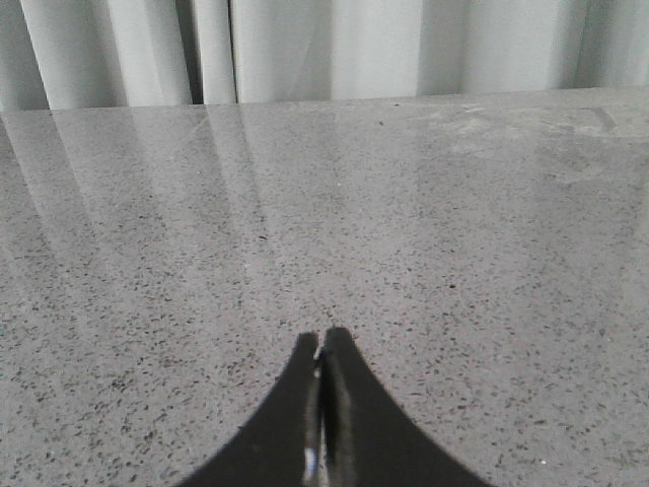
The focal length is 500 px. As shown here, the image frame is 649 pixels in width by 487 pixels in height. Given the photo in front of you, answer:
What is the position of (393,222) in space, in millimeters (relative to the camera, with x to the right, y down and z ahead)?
(49, -6, 333)

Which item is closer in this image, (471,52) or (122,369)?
(122,369)

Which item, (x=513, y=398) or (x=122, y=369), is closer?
(x=513, y=398)

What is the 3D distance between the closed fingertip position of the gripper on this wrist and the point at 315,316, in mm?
135

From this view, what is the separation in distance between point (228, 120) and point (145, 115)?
113 mm

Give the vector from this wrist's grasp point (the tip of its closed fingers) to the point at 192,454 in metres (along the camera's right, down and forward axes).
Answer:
(-0.050, 0.049, 0.068)

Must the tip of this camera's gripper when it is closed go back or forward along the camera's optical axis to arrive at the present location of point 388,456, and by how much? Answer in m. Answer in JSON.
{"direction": "back", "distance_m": 0.050}

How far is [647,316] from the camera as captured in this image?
0.236m

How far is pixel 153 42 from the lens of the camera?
61.2 cm

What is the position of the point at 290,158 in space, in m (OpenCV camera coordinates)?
(-0.028, -0.067, 0.457)

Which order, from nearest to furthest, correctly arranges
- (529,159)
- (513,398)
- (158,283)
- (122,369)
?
(513,398) < (122,369) < (158,283) < (529,159)

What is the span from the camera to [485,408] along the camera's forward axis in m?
0.194

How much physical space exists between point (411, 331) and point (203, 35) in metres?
0.503

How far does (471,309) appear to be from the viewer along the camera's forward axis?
0.247 metres

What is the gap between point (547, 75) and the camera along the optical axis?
605 mm

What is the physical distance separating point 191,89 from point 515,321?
547 millimetres

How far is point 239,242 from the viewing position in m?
0.322

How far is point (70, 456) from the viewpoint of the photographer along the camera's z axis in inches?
7.35

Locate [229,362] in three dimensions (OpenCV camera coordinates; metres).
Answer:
(-0.041, 0.059, 0.225)

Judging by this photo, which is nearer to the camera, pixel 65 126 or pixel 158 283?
pixel 158 283

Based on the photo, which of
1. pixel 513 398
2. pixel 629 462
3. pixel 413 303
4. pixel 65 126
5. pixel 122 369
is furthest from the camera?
pixel 65 126

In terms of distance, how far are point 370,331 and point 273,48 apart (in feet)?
1.553

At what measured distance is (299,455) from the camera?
6.7 centimetres

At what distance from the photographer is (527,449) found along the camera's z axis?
0.178 meters

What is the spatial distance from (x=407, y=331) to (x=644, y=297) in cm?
12.0

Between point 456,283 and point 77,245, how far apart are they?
0.242 metres

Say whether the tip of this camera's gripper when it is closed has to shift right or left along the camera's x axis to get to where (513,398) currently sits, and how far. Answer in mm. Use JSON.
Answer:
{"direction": "right", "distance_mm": 73}
